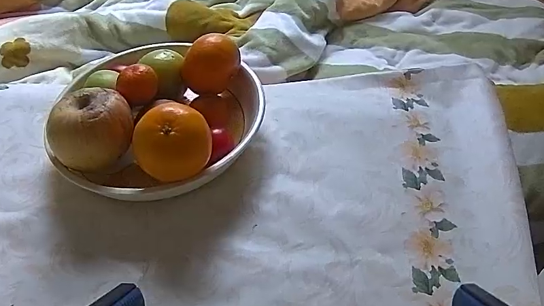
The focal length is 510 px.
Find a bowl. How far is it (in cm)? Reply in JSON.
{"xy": [123, 183], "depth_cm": 39.5}
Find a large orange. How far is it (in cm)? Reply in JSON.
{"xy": [172, 137], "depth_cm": 34.3}
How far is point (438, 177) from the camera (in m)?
0.415
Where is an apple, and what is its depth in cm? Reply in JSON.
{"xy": [89, 124], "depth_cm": 35.4}
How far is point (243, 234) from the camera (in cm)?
37.6
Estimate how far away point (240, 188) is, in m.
0.407
